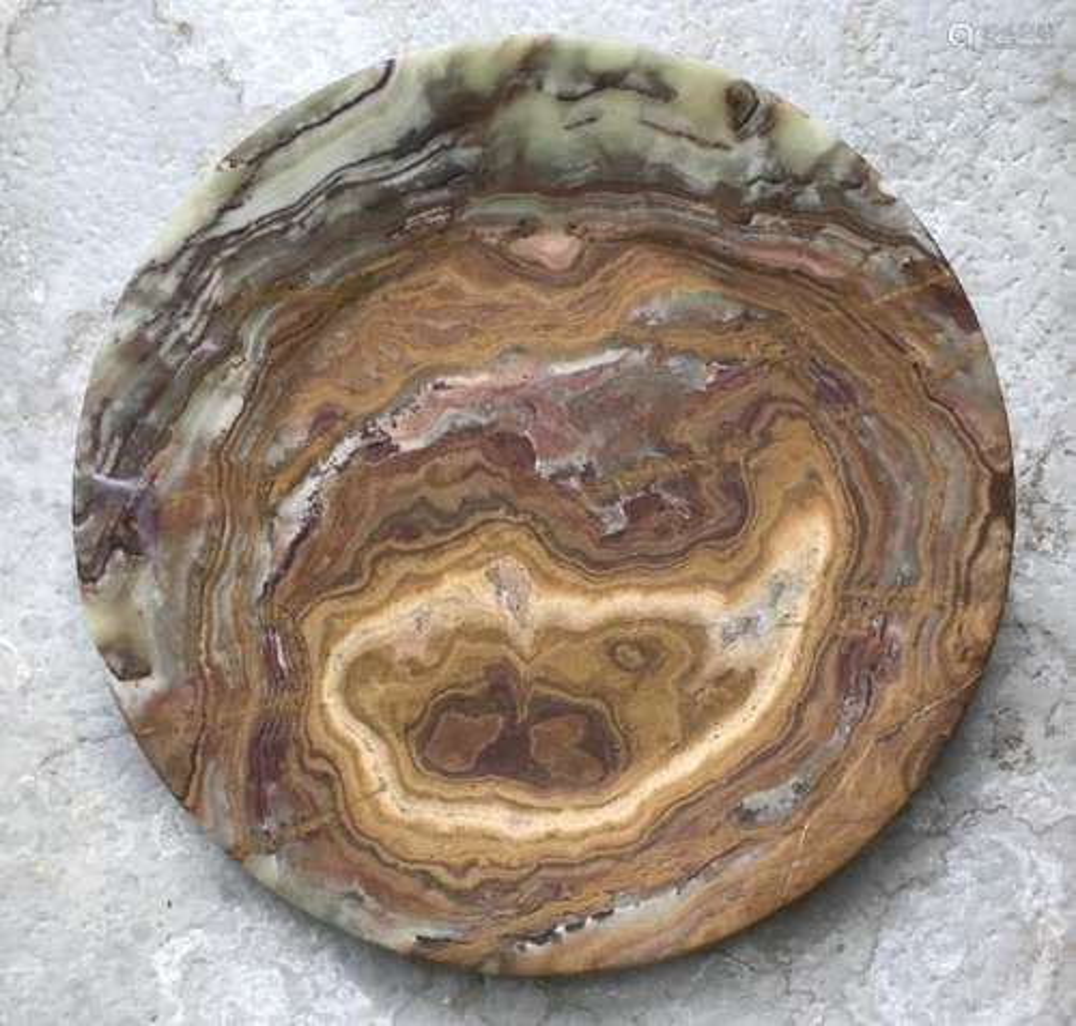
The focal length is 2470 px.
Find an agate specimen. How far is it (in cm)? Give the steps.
Pixel: (545, 502)
Edges: (106, 650), (984, 353)
Apparent size = sqrt((984 - 106)^2 + (650 - 353)^2) = 927 px
Real size ≈ 24.5 cm
Distance from the camera = focal length * real size / apparent size = 2470 * 24.5 / 927 = 65.3 cm
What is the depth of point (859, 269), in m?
0.642
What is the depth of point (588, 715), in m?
0.656
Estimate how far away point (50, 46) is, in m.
0.706
